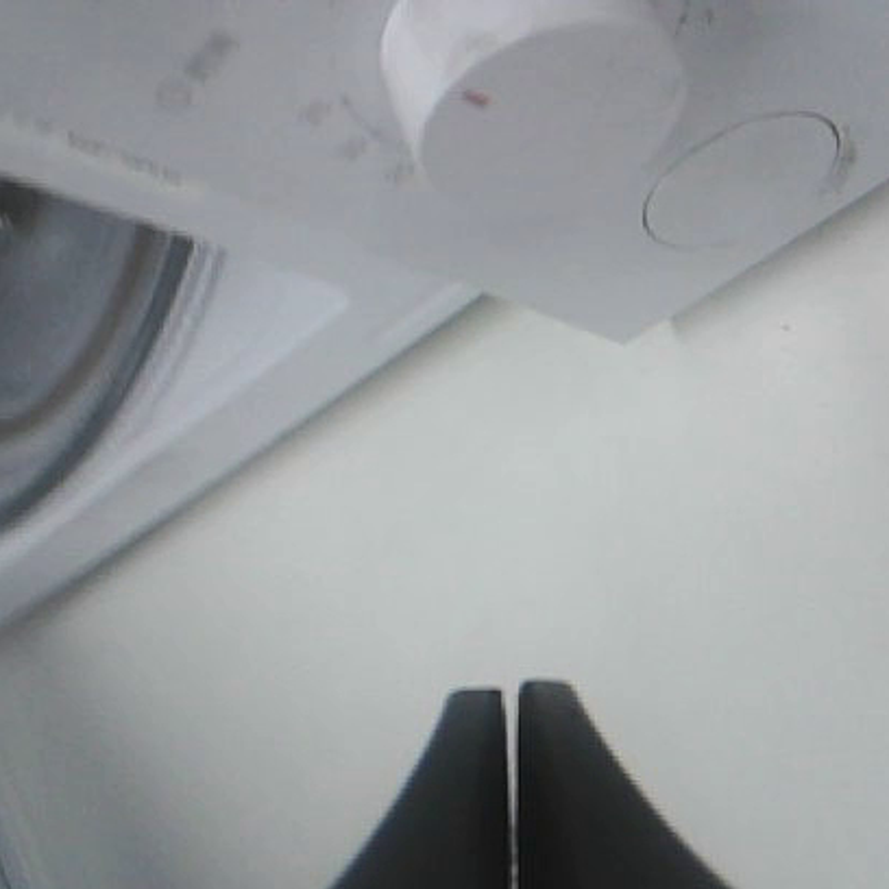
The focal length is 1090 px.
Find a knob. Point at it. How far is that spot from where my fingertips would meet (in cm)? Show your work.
Where the fingertips would meet: at (485, 764), depth ~ 12.0 cm
Knob: at (539, 75), depth ~ 13.3 cm
Forward = object depth - fingertip depth = 13.3 - 12.0 = 1.3 cm
Right of the fingertips ~ 0.7 cm
Down from the fingertips ~ -8.1 cm
Straight-line distance = sqrt(forward**2 + right**2 + down**2) = sqrt(1.3**2 + 0.7**2 + (-8.1)**2) = 8.2 cm
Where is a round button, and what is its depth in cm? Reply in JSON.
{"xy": [746, 184], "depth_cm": 19.0}
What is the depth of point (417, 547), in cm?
28.5
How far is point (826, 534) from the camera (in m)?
0.219
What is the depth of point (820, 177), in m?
0.195
